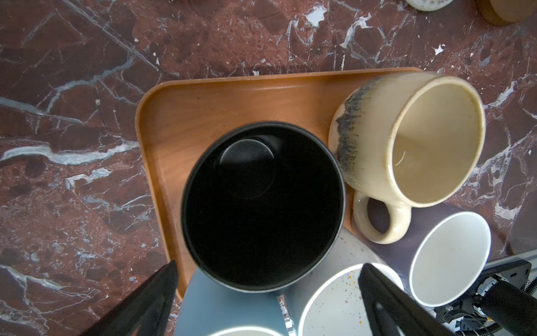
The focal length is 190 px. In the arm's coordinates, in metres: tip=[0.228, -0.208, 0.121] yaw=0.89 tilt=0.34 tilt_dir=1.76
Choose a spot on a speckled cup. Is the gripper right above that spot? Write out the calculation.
Speckled cup: at (329, 305)
Spot straight below the gripper: (243, 200)
Gap right in the image ≈ 0.081 m
Gap up in the image ≈ -0.100 m
Image right, in the arm's axes = (cos(yaw), sin(yaw)) = (cos(0.89), sin(0.89)) = (0.629, 0.777)
Image up, in the arm's axes = (-sin(yaw), cos(yaw)) = (-0.777, 0.629)
Move = gap right * image right + gap up * image up = 0.081 * (0.629, 0.777) + (-0.100) * (-0.777, 0.629) = (0.129, 0.000) m
Goal = tip + move = (0.228, -0.208) + (0.129, 0.000) = (0.357, -0.208) m
Length of the move = sqrt(0.129^2 + 0.000^2) = 0.129 m
Lined up (within 0.02 m)? 0.129 >= 0.02, so no
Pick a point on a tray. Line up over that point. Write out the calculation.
Tray: at (187, 112)
Spot straight below the gripper: (243, 200)
Gap right in the image ≈ -0.048 m
Gap up in the image ≈ 0.080 m
Image right, in the arm's axes = (cos(yaw), sin(yaw)) = (cos(0.89), sin(0.89)) = (0.629, 0.777)
Image up, in the arm's axes = (-sin(yaw), cos(yaw)) = (-0.777, 0.629)
Move = gap right * image right + gap up * image up = -0.048 * (0.629, 0.777) + 0.080 * (-0.777, 0.629) = (-0.092, 0.013) m
Goal = tip + move = (0.228, -0.208) + (-0.092, 0.013) = (0.136, -0.195) m
Length of the move = sqrt((-0.092)^2 + 0.013^2) = 0.093 m
Already lined up (within 0.02 m)? 0.093 >= 0.02, so no
